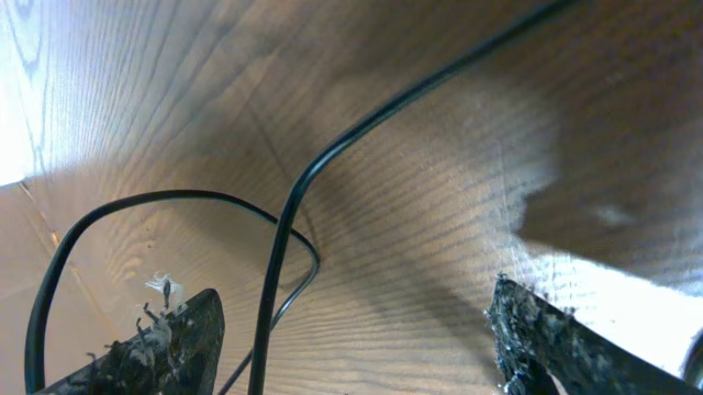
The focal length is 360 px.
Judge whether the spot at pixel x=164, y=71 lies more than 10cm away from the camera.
Yes
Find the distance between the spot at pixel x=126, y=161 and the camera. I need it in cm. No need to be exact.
Around 30cm
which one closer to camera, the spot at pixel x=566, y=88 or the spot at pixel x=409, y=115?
The spot at pixel x=566, y=88
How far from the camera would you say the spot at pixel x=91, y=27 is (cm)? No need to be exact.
Around 24cm
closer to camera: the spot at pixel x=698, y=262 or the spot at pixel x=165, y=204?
The spot at pixel x=698, y=262
